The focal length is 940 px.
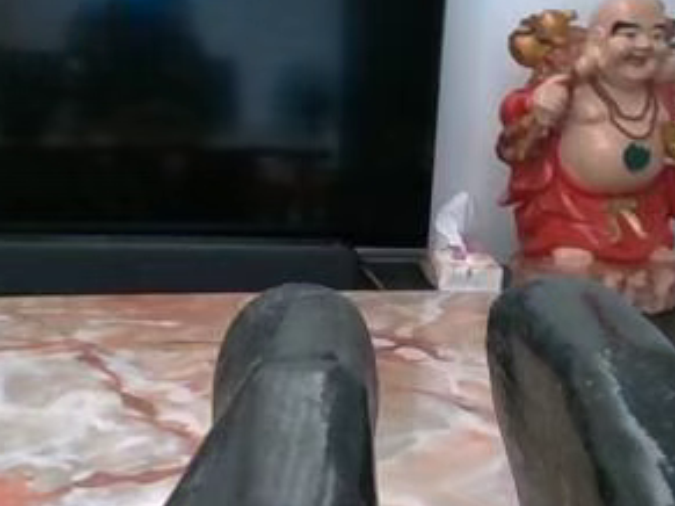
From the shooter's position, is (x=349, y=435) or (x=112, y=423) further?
(x=112, y=423)

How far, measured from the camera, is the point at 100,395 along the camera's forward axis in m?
0.58

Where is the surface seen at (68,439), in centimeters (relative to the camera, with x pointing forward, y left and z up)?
(51.8, 15.6, -10.7)

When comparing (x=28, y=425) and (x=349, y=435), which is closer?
(x=349, y=435)

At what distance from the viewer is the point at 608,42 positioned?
137.6cm

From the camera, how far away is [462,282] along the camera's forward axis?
4.745 ft

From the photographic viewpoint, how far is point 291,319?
0.09 metres

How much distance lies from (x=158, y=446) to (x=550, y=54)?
3.477ft

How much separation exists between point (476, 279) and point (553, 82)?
1.026 feet

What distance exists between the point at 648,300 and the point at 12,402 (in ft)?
3.51

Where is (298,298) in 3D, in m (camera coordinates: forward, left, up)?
(0.096, 0.004, -0.005)

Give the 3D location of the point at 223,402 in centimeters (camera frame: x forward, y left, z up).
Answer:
(8.4, 1.1, -1.4)

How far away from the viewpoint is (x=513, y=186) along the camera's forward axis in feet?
4.63

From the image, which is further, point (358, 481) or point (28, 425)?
point (28, 425)

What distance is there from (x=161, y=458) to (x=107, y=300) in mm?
329

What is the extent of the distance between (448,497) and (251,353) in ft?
1.36

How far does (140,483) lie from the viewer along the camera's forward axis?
1.542ft

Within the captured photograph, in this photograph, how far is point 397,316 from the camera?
78.3 centimetres

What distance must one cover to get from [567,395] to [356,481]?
0.069ft

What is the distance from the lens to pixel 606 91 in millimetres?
1397

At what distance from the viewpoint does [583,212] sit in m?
1.41
